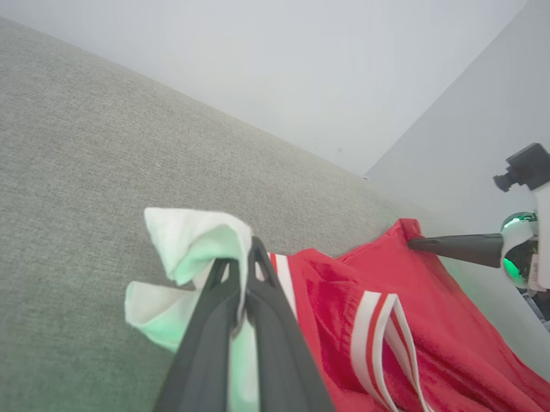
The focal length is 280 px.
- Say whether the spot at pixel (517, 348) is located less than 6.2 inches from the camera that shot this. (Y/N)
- N.
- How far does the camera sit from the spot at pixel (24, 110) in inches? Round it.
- About 7 inches.
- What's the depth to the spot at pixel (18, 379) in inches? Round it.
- About 4 inches.
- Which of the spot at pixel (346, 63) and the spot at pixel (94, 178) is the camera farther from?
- The spot at pixel (346, 63).
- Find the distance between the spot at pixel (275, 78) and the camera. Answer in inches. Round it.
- About 20 inches.
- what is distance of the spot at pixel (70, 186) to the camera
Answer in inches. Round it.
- About 6 inches.
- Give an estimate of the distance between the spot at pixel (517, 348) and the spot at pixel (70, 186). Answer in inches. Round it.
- About 19 inches.
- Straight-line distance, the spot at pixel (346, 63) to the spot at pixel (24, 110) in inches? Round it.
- About 19 inches.
